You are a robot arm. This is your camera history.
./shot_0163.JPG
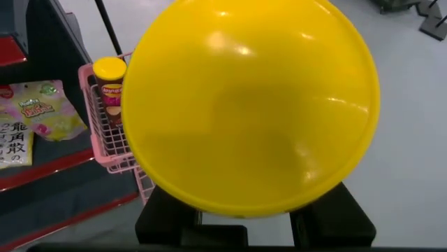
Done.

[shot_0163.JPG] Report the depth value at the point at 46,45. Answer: 27.3 inches.
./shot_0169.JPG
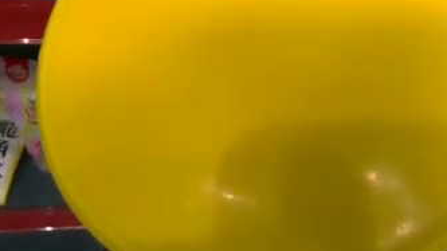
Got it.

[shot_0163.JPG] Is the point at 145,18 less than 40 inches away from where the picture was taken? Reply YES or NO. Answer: NO.
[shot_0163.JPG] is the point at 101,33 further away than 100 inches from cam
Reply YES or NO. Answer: NO.
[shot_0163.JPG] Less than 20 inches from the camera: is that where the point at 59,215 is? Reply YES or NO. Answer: NO.
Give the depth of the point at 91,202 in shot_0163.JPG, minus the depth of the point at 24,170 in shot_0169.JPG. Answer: 10.9 inches.
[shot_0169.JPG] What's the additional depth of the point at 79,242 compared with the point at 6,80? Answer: 16.8 inches.
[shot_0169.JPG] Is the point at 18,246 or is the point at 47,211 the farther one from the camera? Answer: The point at 18,246.
